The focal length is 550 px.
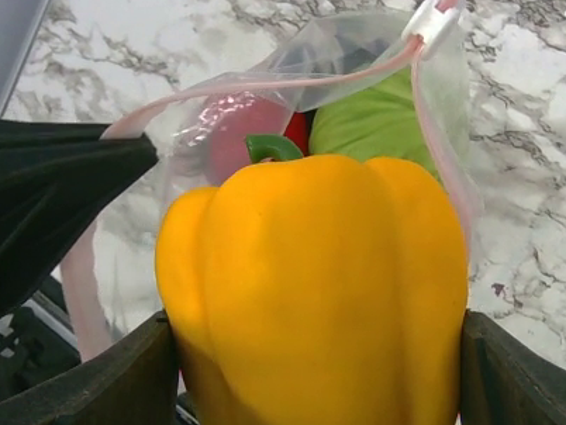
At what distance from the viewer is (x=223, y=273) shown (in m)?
0.12

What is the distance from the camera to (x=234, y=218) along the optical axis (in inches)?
4.63

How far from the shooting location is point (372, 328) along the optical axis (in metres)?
0.12

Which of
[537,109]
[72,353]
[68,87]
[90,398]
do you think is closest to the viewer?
[90,398]

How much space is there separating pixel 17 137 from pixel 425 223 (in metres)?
0.13

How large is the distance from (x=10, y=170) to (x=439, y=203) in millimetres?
129

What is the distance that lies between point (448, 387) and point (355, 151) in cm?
19.8

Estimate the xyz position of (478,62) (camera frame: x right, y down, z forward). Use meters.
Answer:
(0.142, -0.110, 0.396)

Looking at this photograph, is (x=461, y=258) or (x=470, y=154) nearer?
(x=461, y=258)

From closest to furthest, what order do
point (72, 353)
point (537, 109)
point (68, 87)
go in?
1. point (537, 109)
2. point (72, 353)
3. point (68, 87)

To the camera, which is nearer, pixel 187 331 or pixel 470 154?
pixel 187 331

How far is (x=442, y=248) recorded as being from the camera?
4.83 inches

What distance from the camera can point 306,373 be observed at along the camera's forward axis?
11.4 cm

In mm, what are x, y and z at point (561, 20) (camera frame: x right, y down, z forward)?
(194, -135, 372)

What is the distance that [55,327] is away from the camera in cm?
55.3

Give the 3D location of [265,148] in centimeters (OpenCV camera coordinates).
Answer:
(-0.4, -1.6, 14.7)

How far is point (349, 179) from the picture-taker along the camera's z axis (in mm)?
118

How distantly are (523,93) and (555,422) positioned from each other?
35.2 centimetres

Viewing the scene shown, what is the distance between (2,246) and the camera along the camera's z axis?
0.630 ft

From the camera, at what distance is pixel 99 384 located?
9.7 centimetres

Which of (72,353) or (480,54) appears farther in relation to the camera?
(72,353)

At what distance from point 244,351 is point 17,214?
11.1 centimetres

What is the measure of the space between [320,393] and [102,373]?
0.142 feet
